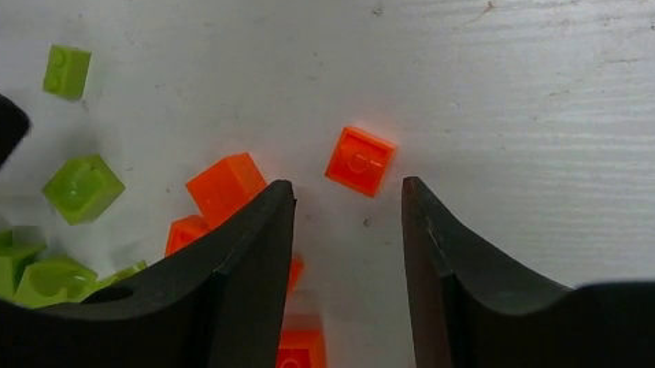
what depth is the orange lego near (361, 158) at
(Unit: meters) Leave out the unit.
0.16
